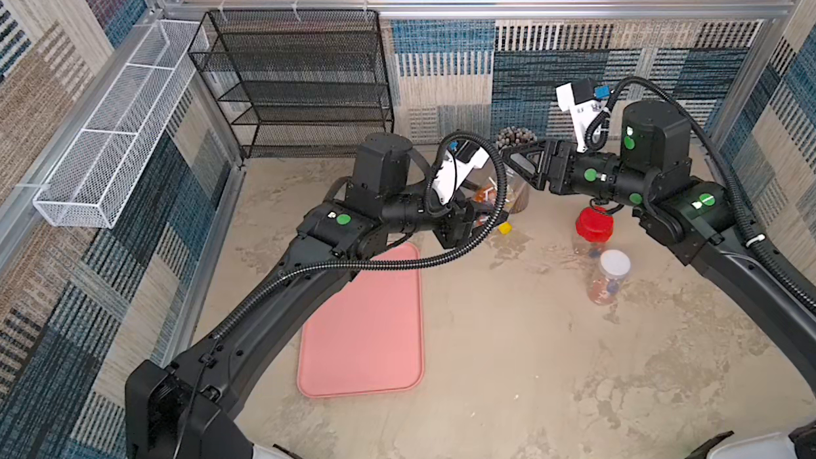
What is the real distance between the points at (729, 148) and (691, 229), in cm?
84.6
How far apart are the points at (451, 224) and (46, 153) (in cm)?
56.8
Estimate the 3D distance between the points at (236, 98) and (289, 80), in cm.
14.0
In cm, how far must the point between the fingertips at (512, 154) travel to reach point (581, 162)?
11.1
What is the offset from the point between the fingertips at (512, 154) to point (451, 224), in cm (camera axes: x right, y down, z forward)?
-8.4, 9.4, -5.2
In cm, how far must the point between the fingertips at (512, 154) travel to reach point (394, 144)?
18.1
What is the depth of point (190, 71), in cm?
89.7
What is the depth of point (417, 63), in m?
1.10
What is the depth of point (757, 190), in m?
1.11
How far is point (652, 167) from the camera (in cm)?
53.8
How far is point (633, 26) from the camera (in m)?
1.03
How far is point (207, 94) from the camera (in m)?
1.10
